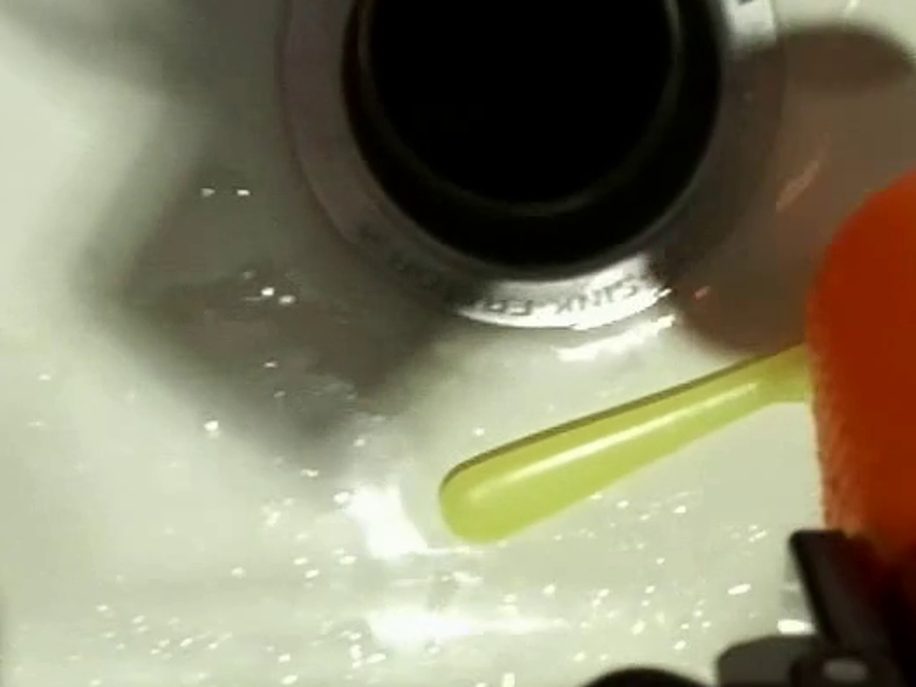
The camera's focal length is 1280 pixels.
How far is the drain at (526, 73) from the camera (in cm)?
29.4
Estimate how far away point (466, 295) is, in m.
0.312
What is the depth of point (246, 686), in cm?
34.2
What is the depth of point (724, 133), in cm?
30.4
